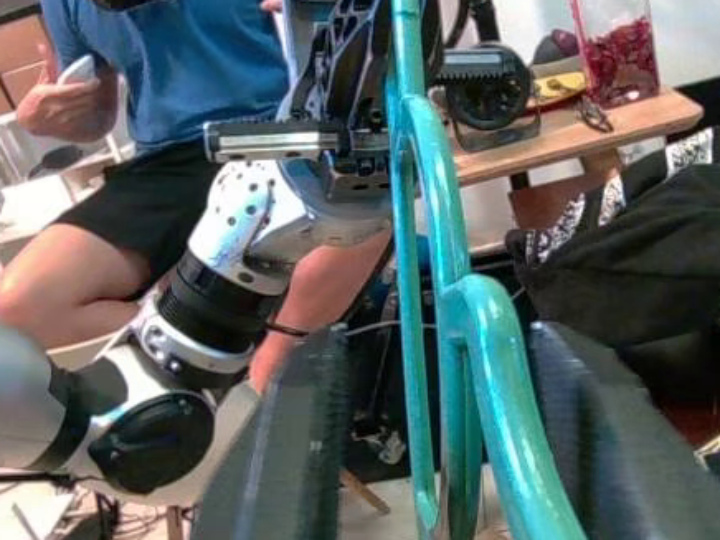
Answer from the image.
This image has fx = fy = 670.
closest between the seated person @ <175, 58> and the teal bar @ <496, 357>: The teal bar
viewer distance to the spot at pixel <294, 134>: 0.20 meters
measured distance the seated person @ <175, 58> to the spot at pixel <263, 9>: 0.15 meters
the spot at pixel <18, 407> depth (from camera): 0.31 meters
the spot at pixel <585, 33> distance to camera: 1.08 meters
the spot at pixel <649, 215> depth: 0.46 meters
camera depth of the spot at pixel <263, 9>: 0.99 meters
